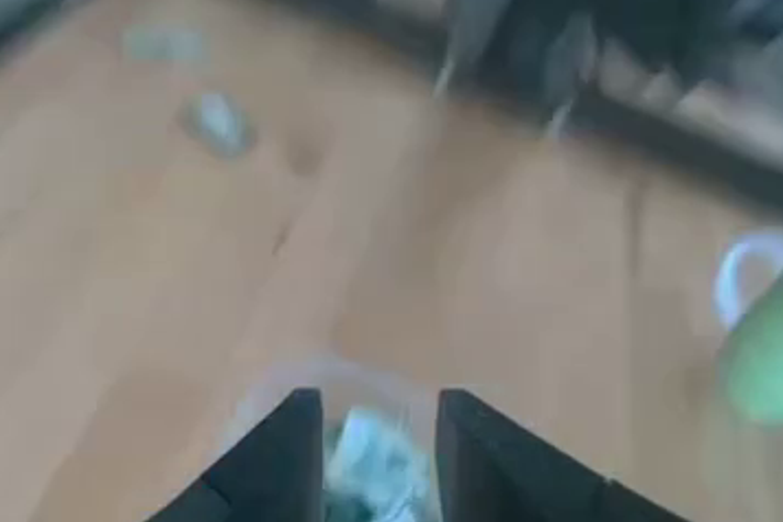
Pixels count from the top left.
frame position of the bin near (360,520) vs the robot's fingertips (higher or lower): lower
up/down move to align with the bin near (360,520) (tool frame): down by 13.7 cm
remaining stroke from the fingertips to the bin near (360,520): 16.7 cm
